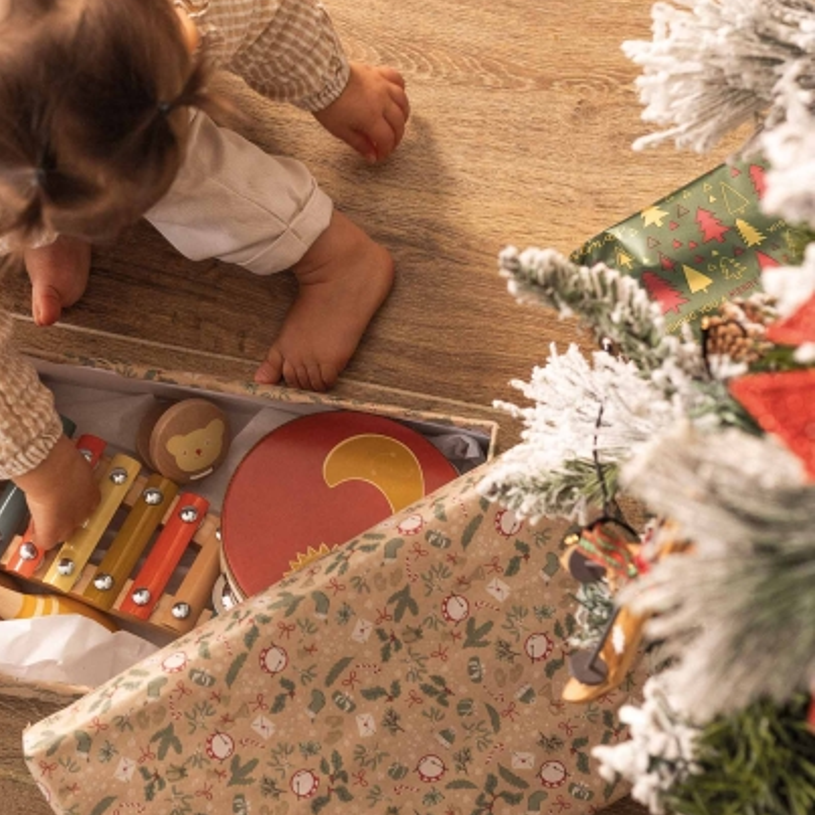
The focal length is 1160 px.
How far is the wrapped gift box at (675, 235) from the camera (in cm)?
76.3
